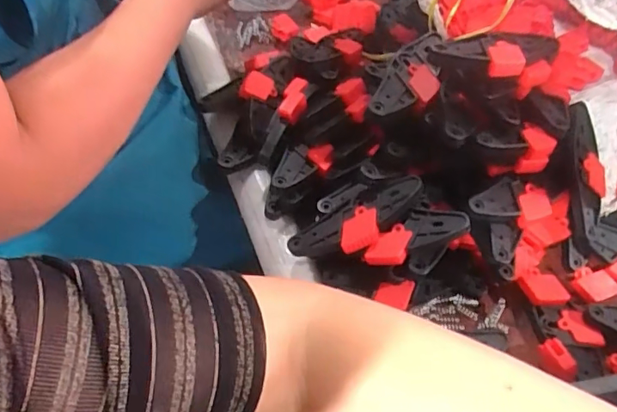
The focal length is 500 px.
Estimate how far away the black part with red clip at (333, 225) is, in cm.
43.8
